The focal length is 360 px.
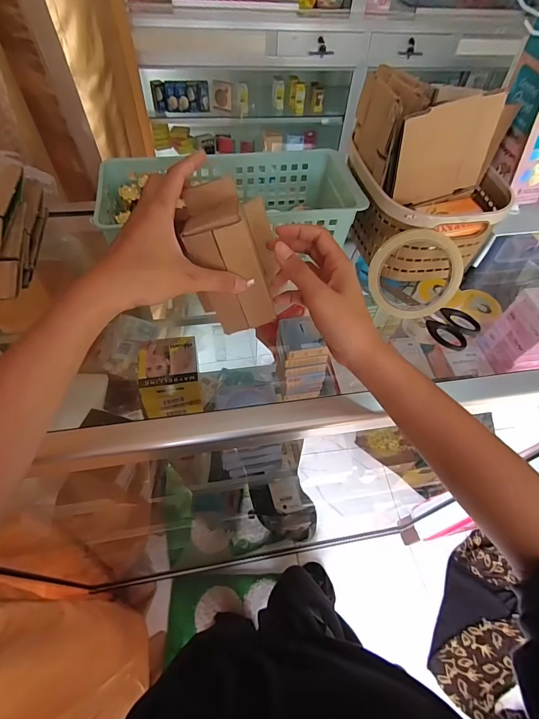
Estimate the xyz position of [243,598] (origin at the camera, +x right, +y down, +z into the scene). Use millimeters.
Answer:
(-77, 716, 1083)

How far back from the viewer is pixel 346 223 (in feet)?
1.378

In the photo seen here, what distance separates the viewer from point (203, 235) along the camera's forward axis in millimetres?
290

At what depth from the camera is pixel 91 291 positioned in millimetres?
244

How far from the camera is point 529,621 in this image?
25.0 cm

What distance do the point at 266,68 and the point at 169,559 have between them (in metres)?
1.859

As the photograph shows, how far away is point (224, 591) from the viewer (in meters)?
1.089

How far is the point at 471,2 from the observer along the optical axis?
1651 mm

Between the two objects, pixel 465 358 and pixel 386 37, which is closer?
pixel 465 358

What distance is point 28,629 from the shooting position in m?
0.492

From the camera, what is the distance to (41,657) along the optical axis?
1.617 ft

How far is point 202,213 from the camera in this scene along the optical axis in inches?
12.58

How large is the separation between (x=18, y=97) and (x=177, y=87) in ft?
4.093

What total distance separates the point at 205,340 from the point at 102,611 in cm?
60.5

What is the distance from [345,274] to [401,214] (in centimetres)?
14.4

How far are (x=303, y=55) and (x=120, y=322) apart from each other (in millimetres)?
1407

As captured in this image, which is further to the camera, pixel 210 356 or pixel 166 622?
pixel 166 622

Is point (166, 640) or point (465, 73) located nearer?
point (166, 640)

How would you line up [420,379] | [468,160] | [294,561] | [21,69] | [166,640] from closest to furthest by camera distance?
1. [420,379]
2. [468,160]
3. [21,69]
4. [166,640]
5. [294,561]

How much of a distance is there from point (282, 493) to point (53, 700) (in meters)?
0.421

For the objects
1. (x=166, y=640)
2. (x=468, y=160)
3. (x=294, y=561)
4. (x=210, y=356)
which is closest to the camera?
(x=468, y=160)

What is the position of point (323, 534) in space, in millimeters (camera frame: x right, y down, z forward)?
(176, 569, 1175)

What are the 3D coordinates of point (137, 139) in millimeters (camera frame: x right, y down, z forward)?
(-411, -686, 1128)
